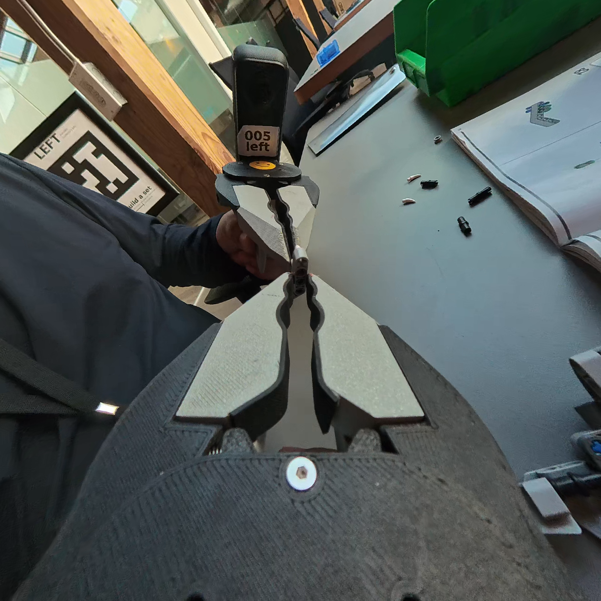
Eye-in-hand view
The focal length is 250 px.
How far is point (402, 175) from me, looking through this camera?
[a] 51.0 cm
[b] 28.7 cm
[b] 28.7 cm
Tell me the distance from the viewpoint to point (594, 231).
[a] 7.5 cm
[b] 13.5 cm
[b] 13.5 cm
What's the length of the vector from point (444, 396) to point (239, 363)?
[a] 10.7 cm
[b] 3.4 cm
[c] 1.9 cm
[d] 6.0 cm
[d] 6.0 cm
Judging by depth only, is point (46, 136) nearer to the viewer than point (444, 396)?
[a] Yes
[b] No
[b] No
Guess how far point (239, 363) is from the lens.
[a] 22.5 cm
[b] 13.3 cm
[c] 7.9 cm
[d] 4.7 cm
[c] 7.9 cm
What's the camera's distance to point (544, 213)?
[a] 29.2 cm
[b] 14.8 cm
[b] 14.8 cm
